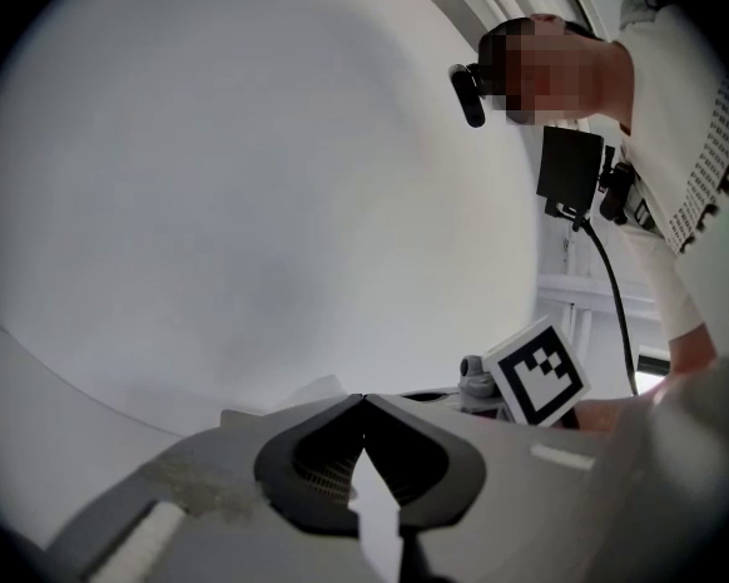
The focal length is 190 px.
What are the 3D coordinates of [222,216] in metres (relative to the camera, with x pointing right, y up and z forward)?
(-0.146, 0.079, 0.159)

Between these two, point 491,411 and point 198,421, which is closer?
point 491,411

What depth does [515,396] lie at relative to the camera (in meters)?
0.109

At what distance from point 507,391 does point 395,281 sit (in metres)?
0.223

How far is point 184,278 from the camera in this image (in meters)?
0.143

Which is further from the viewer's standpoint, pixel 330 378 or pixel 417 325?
pixel 417 325

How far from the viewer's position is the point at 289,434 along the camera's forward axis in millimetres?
60

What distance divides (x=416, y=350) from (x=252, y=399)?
0.297 meters

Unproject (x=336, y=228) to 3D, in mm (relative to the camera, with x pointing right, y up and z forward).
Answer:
(-36, 82, 239)

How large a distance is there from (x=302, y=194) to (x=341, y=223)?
6.2cm

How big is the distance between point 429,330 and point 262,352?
313 mm

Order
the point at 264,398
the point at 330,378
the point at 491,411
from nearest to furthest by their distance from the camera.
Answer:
the point at 491,411
the point at 264,398
the point at 330,378

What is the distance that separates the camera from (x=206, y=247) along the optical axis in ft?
0.503

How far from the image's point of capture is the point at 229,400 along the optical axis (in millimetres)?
173

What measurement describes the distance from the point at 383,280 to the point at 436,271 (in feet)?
0.472

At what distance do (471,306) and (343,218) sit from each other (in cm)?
43.4

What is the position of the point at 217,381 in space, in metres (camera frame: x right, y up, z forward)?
(-0.164, -0.101, 0.166)

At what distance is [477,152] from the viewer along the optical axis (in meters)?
0.477

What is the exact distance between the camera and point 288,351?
21.6 cm

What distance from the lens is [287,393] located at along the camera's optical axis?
0.711 ft

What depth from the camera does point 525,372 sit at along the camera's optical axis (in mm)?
110

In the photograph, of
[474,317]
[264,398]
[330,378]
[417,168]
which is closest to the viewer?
[264,398]

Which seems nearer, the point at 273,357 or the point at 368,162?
the point at 273,357
